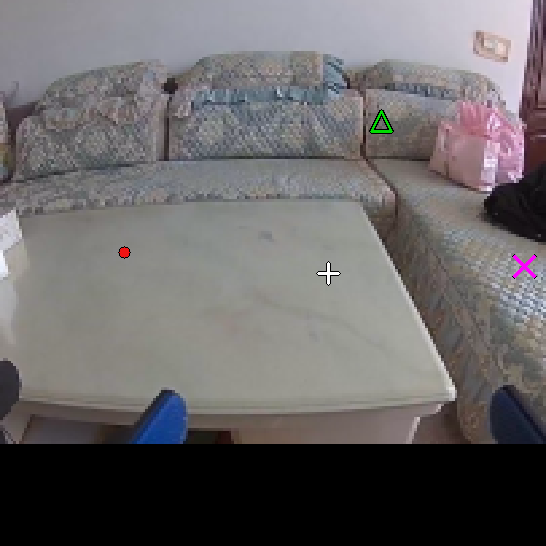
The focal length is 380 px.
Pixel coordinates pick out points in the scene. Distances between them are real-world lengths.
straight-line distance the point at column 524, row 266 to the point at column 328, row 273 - 53.0 centimeters.
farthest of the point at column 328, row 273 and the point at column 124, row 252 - The point at column 124, row 252.
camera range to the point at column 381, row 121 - 173.1 centimeters.
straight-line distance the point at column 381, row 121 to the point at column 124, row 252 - 139.2 centimeters.
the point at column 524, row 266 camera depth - 77.0 centimeters.
